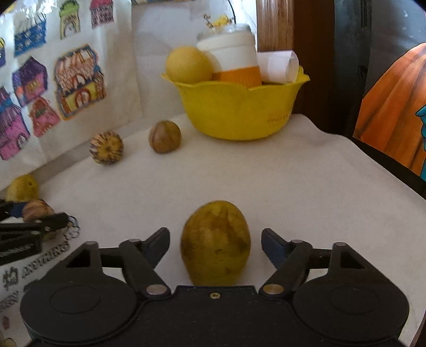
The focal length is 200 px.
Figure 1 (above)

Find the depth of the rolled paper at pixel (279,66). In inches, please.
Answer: Roughly 9.5 in.
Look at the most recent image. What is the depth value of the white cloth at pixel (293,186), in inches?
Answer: Roughly 8.4 in.
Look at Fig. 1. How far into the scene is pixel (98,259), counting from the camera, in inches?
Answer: Roughly 2.7 in.
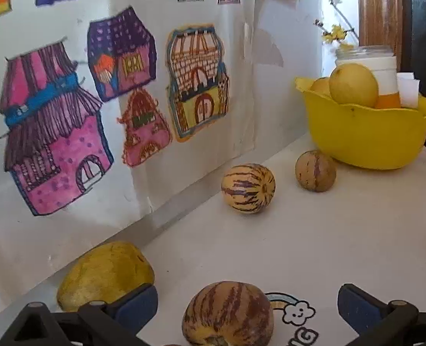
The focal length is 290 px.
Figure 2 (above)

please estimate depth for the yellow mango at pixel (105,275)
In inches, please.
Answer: Roughly 6.3 in.
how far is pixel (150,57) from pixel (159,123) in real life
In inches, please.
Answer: Roughly 2.2 in.
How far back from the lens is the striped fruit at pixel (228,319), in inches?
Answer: Roughly 5.2 in.
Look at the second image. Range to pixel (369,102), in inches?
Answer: Roughly 10.6 in.
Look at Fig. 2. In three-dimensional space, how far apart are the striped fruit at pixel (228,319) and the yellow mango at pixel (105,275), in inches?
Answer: Roughly 3.3 in.
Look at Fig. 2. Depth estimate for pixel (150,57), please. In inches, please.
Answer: Roughly 8.3 in.
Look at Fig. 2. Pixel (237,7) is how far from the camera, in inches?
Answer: Roughly 10.7 in.
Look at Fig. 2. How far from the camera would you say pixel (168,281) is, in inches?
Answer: Roughly 8.3 in.
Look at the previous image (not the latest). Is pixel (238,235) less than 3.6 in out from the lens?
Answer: Nope.
